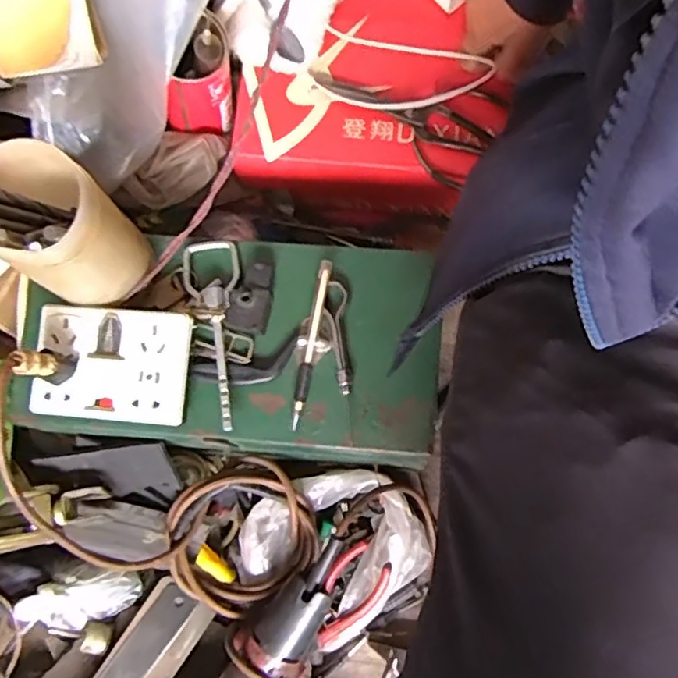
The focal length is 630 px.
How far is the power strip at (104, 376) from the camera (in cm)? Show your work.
Endpoints: (36, 350), (188, 364)
Physical size ≈ 11.4 cm
Size in the image = sqrt((188 - 36)^2 + (364 - 350)^2) = 153 px
Distance from the camera = focal length * physical size / size in the image = 630 * 11.4 / 153 = 46.9 cm
